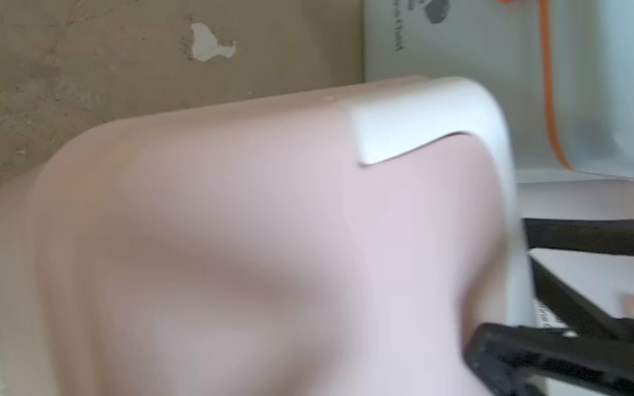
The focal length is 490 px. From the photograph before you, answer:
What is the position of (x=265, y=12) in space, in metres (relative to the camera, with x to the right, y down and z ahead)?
(-0.033, -0.109, 0.303)

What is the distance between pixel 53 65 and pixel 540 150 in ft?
0.80

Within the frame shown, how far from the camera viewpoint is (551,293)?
0.20m

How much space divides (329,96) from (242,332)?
0.07 metres

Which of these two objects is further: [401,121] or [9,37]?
[9,37]

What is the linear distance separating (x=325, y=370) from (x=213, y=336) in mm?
31

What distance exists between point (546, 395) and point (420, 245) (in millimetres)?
53

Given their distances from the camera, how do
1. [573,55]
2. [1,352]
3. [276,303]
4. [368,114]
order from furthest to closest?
[573,55] > [1,352] > [368,114] > [276,303]

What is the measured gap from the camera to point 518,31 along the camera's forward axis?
27.1 centimetres

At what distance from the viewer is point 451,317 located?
0.15 meters

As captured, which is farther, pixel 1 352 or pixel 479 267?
pixel 1 352

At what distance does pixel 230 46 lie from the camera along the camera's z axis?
0.933ft

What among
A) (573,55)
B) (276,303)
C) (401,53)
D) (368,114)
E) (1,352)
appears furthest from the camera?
(401,53)

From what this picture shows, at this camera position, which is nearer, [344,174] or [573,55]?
[344,174]

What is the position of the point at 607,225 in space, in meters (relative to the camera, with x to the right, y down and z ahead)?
(0.101, 0.009, 0.187)

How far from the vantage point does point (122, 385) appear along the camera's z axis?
0.09m

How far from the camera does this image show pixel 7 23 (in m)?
0.20

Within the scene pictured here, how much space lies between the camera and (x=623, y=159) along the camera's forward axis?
0.866 feet

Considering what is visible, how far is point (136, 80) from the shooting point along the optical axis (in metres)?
0.24

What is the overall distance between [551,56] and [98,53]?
0.23 m

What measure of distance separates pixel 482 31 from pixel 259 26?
12.9 centimetres

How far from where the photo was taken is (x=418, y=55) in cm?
32.0

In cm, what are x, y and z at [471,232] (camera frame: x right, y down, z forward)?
(4.7, 1.0, 16.0)
